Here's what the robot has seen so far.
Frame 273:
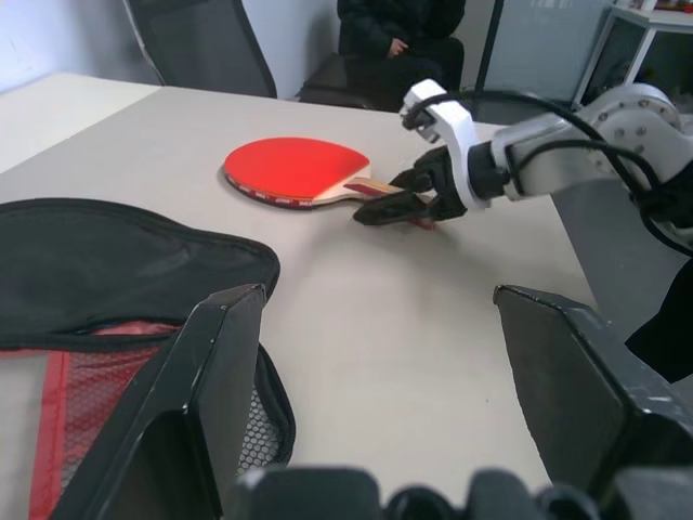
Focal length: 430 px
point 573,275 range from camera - 37.5 cm
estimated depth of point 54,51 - 81.8 cm
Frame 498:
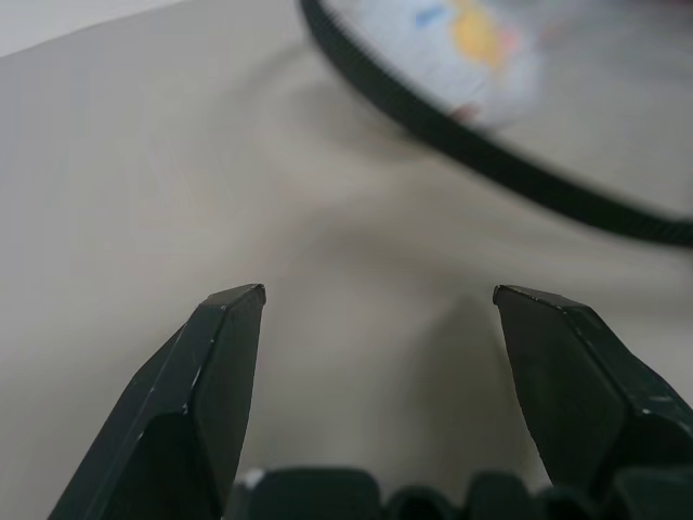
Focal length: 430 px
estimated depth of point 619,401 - 5.9 cm
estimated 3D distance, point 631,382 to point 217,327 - 6.5 cm
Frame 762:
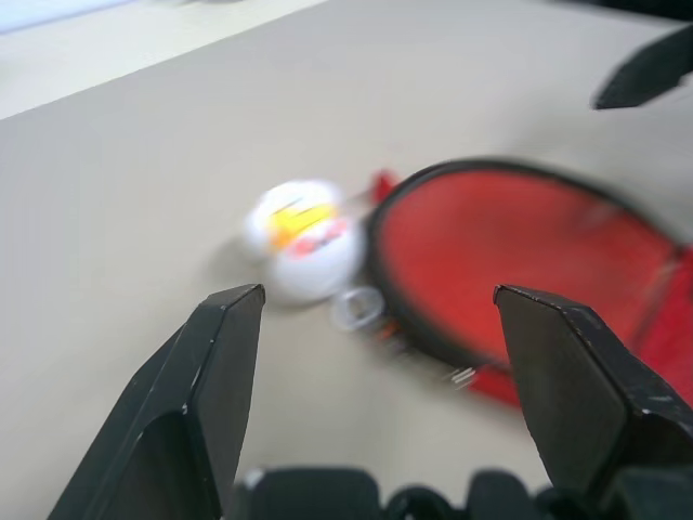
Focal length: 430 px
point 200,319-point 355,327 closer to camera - Point 200,319
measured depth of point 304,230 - 20.6 cm
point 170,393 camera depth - 6.1 cm
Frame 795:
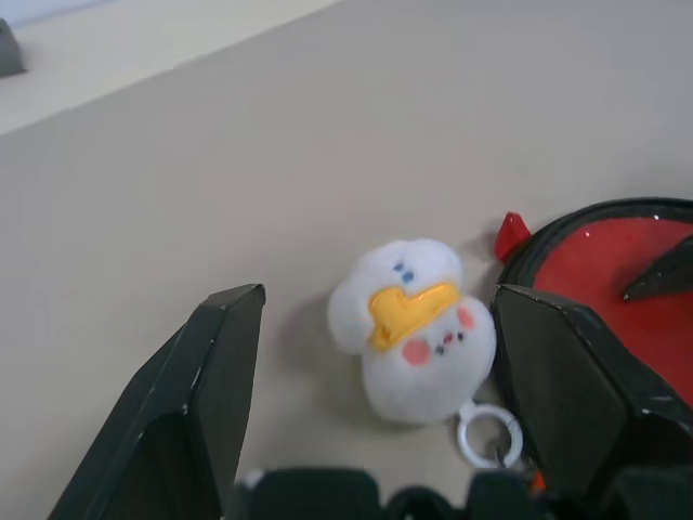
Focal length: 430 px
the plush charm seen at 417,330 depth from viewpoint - 14.8 cm
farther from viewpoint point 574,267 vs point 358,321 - Point 574,267
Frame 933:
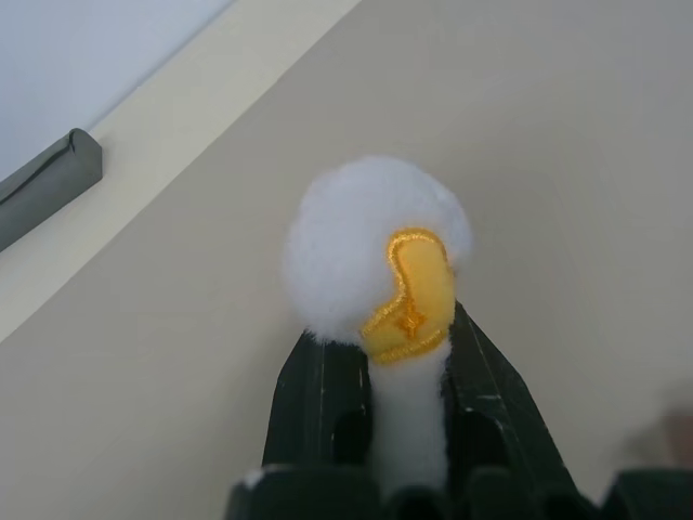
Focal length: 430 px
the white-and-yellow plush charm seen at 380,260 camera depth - 6.4 cm
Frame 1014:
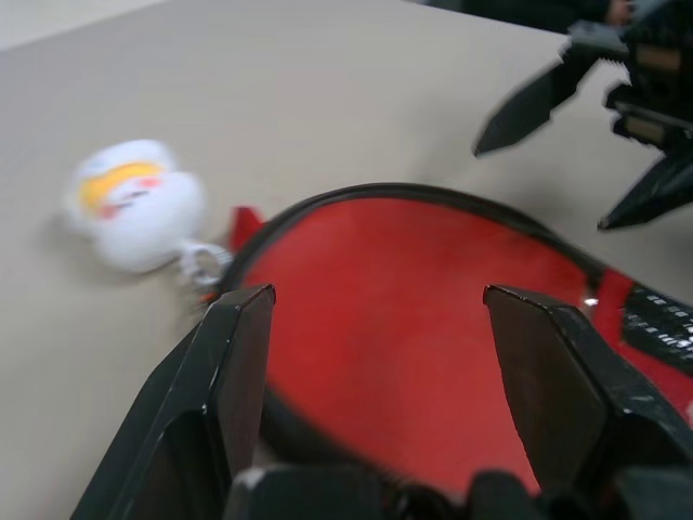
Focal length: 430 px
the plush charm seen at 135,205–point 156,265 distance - 3.4 cm
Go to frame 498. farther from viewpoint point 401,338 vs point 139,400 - Point 401,338
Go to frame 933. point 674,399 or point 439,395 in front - Point 439,395
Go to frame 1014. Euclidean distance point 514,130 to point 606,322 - 10.3 cm
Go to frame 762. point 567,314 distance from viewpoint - 7.5 cm
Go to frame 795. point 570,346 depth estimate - 7.1 cm
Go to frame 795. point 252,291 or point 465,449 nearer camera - Point 252,291
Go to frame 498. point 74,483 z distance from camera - 5.4 cm
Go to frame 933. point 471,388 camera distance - 6.2 cm
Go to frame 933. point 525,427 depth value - 5.9 cm
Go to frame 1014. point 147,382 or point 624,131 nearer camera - Point 147,382
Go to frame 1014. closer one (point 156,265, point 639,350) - Point 639,350
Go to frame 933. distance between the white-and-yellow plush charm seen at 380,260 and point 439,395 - 2.3 cm
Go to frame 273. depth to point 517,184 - 34.8 cm
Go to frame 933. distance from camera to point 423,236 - 6.2 cm
